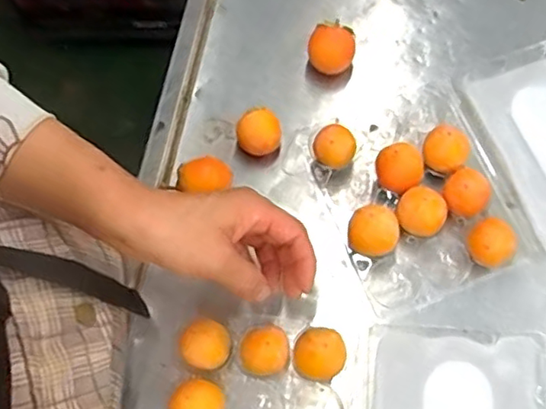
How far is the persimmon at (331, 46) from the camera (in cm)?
59.7
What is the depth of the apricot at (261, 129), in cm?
56.4
